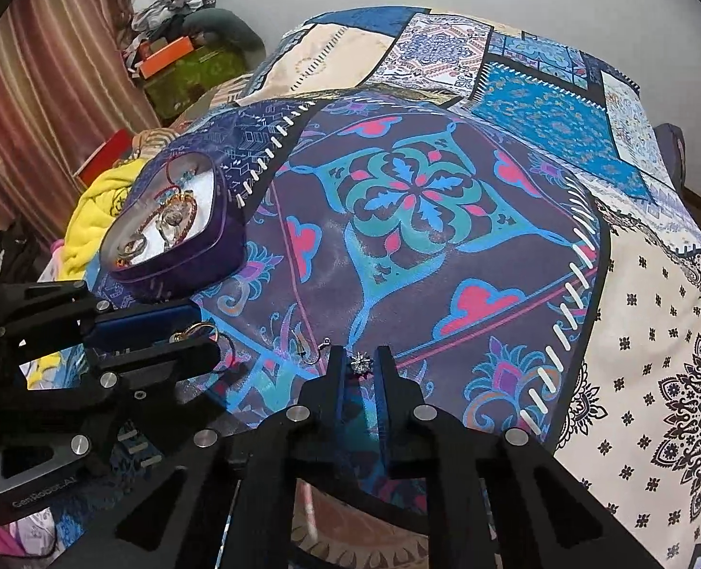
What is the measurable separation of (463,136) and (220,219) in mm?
152

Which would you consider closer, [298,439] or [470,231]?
[298,439]

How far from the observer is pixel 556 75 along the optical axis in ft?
1.031

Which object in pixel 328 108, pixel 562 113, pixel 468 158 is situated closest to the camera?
pixel 468 158

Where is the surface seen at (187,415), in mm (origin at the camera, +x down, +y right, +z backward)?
(62, -78, -116)

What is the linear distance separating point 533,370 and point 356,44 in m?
0.569

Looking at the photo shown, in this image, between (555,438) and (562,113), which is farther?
(562,113)

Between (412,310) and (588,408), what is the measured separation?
0.100 meters

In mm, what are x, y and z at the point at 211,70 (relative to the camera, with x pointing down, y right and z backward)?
(-1110, -725, -1120)

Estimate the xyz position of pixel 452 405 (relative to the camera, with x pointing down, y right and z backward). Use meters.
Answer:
(0.050, 0.042, -0.112)

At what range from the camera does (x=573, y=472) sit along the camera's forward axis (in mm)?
82

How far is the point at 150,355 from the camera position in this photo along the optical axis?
0.090 meters

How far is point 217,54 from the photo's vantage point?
1093 mm

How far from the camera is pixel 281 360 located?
0.129 metres

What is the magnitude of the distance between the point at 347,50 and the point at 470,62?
8.54 inches

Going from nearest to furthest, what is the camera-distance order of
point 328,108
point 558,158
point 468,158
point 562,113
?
point 468,158 → point 328,108 → point 558,158 → point 562,113

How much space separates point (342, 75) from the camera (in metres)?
0.398

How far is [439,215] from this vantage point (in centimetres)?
13.2

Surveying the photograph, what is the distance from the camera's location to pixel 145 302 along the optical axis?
15.6 centimetres

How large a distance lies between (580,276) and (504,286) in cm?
4.2

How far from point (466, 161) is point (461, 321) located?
0.092 m

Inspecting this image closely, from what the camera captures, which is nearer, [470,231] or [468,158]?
[470,231]

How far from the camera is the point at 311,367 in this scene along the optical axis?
0.127 meters
